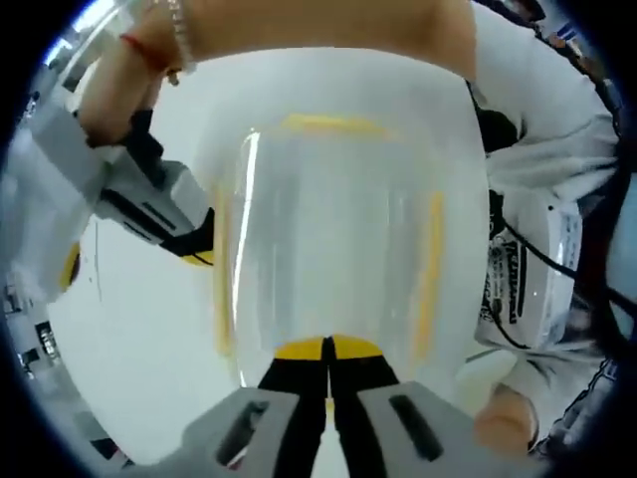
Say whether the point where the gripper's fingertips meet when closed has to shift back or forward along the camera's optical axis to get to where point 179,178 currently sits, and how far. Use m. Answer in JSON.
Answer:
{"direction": "back", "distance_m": 0.044}

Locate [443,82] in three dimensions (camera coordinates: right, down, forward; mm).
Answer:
(178, -230, 207)

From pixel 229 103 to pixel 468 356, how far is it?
1.495 feet

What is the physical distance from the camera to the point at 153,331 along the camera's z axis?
7.40 inches

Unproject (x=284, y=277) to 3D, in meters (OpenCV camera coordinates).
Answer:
(-0.037, 0.038, 0.197)

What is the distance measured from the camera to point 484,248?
0.685ft

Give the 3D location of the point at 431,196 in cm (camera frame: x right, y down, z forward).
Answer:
(11.8, -4.5, 20.4)

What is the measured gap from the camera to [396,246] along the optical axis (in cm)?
20.2

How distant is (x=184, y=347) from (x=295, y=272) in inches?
6.91

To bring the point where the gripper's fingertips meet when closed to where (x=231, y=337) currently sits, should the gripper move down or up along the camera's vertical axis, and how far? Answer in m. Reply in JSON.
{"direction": "down", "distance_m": 0.057}

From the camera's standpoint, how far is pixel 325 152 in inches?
7.81

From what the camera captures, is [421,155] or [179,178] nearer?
[179,178]

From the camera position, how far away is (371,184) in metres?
0.201

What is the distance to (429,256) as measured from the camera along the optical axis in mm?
204

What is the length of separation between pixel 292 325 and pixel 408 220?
15.9cm

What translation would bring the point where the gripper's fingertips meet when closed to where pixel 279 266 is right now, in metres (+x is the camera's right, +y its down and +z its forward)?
(-0.039, -0.023, 0.072)

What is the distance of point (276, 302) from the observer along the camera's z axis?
0.644 feet

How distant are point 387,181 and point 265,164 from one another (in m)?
0.124

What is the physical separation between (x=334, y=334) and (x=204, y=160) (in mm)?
231

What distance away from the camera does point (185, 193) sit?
8.5cm

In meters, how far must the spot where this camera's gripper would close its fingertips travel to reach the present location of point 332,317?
0.081

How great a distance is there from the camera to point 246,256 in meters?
0.195

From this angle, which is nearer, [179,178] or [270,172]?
[179,178]

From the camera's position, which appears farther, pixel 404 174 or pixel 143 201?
pixel 404 174

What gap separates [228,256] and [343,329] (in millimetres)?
137
